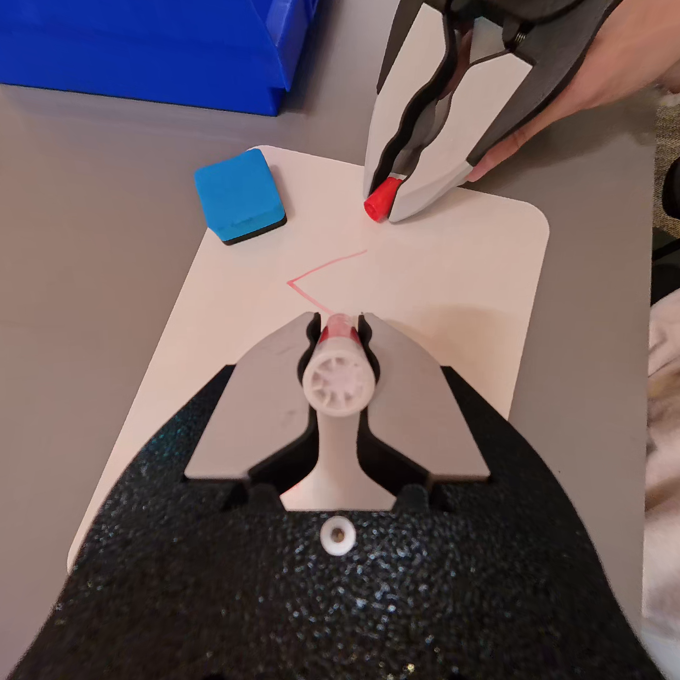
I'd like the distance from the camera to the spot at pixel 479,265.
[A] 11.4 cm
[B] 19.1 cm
B
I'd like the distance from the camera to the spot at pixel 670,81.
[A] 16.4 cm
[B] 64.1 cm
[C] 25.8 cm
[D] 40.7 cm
A
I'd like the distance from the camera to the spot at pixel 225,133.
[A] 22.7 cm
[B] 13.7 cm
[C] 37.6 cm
A
